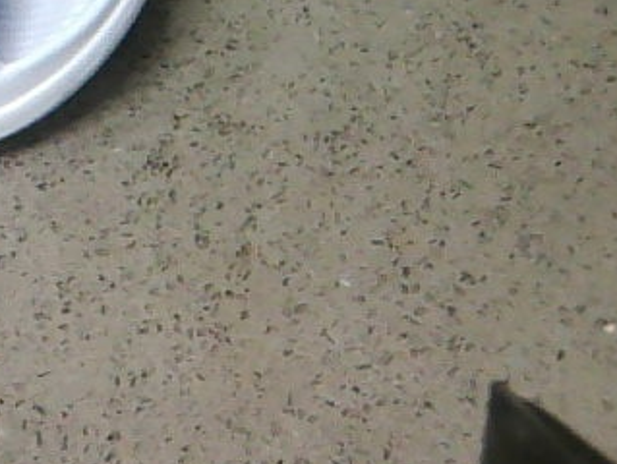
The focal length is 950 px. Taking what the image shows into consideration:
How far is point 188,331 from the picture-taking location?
23.0cm

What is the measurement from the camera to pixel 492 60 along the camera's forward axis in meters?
0.281

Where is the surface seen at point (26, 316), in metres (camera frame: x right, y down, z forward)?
(-0.069, 0.021, 0.228)

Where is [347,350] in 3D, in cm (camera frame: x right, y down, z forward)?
(0.9, 2.9, 23.1)

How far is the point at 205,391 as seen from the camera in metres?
0.223

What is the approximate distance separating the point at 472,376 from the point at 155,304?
0.078m

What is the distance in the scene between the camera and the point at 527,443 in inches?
4.03

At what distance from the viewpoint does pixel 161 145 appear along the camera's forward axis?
257 mm

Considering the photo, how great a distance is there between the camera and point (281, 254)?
0.797 feet

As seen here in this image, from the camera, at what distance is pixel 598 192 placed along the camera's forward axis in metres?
0.261

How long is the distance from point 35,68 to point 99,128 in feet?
0.092

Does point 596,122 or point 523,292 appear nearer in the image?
point 523,292

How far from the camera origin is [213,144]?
259 mm

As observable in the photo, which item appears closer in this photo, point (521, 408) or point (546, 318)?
point (521, 408)

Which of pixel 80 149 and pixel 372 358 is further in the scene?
pixel 80 149

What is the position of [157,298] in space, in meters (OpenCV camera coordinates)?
(-0.037, 0.017, 0.234)

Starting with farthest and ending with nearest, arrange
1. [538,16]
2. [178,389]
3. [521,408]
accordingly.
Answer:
[538,16] > [178,389] > [521,408]

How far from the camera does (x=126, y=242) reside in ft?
0.791

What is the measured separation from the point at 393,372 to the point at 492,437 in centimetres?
11.9

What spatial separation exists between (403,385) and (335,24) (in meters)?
0.114

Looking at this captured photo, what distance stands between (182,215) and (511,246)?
0.085 metres

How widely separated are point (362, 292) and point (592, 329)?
5.6 cm

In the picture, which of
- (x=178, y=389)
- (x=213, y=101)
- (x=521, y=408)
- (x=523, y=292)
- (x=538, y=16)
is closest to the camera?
(x=521, y=408)
